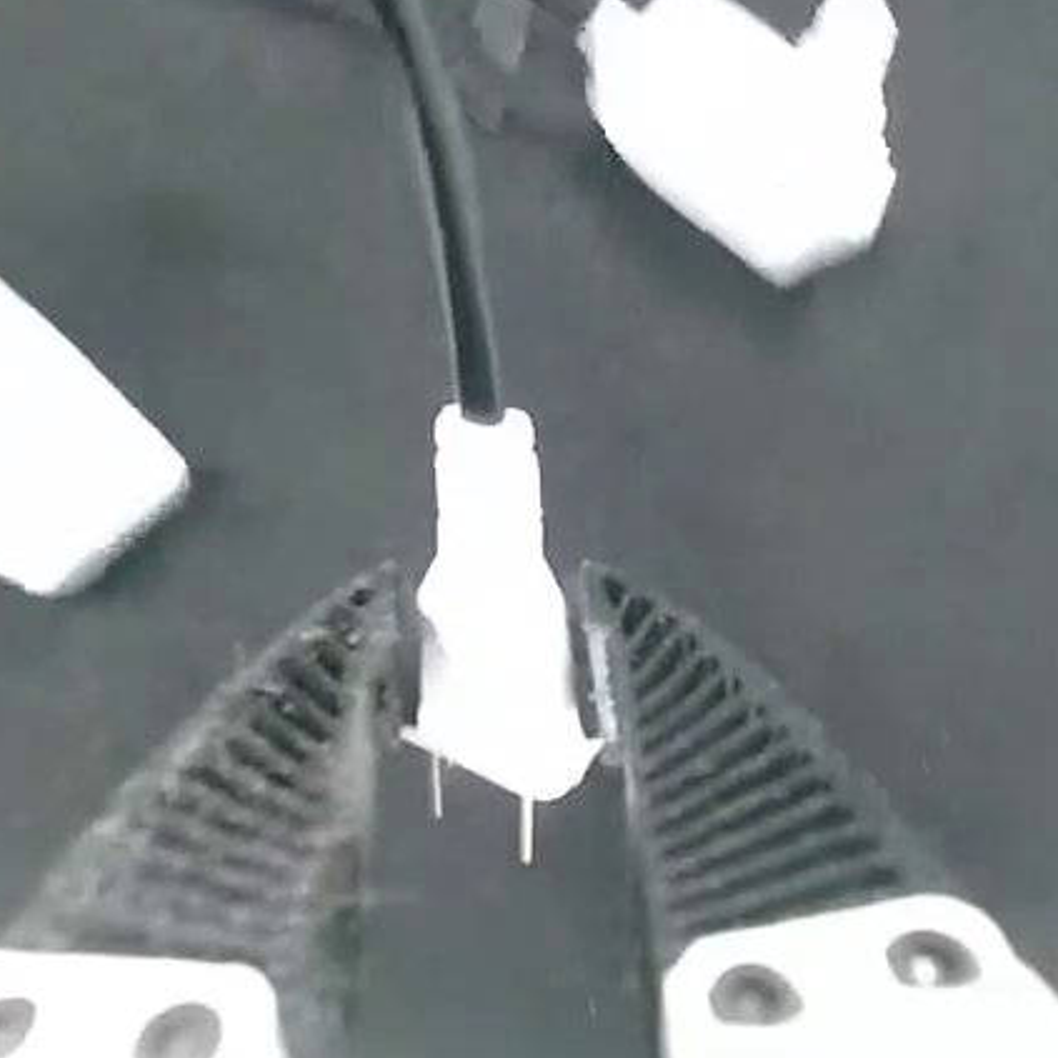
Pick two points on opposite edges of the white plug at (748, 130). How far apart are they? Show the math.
True size ≈ 5.4 cm
Edges: (734, 2), (764, 275)
Apparent size = √((764 - 734)² + (275 - 2)²) = 275 px
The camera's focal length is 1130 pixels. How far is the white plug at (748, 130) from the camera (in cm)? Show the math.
Distance from the camera = focal length · true size / apparent size = 1130 · 5.4 / 275 = 22.2 cm
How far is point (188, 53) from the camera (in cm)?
20.5
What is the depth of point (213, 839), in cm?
8.9
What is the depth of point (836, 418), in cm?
23.1
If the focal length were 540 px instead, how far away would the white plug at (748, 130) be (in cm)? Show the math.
Distance from the camera = focal length · true size / apparent size = 540 · 5.4 / 275 = 10.6 cm
